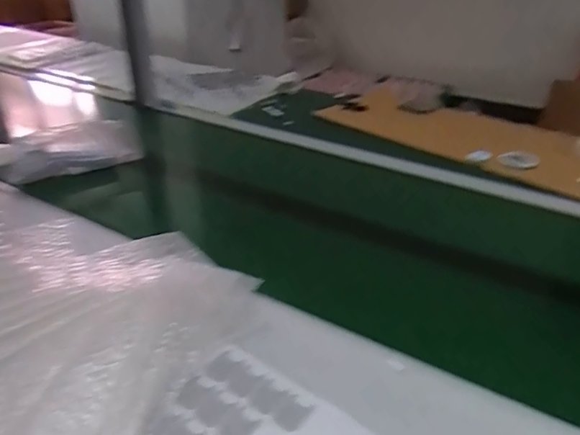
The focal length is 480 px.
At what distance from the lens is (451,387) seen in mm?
419

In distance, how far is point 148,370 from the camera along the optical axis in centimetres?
40.1

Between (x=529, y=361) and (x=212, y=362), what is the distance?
0.327 meters

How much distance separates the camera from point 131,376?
0.389m

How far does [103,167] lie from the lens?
807 millimetres

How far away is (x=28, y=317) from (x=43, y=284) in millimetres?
36

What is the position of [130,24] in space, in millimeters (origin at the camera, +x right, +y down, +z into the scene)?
(-334, -403, 1015)

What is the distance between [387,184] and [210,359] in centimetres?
36.6

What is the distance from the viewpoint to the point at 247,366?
441mm

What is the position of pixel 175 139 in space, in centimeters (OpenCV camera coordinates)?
(-22.7, -15.4, 95.8)

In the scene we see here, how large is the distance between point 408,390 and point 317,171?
485mm

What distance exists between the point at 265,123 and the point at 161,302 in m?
0.645

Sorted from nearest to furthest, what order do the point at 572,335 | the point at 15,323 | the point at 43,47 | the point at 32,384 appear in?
1. the point at 32,384
2. the point at 15,323
3. the point at 572,335
4. the point at 43,47

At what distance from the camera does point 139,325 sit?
41.9 centimetres

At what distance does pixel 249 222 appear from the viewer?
2.895 feet

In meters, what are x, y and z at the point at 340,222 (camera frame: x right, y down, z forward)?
(0.068, 0.006, 0.658)

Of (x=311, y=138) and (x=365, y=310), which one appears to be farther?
(x=311, y=138)

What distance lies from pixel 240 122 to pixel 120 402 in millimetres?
725

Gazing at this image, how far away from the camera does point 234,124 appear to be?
3.336ft

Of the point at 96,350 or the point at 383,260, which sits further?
the point at 383,260

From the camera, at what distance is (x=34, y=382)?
0.372 m

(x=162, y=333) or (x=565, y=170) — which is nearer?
(x=162, y=333)

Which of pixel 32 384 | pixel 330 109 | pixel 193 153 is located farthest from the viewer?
pixel 330 109
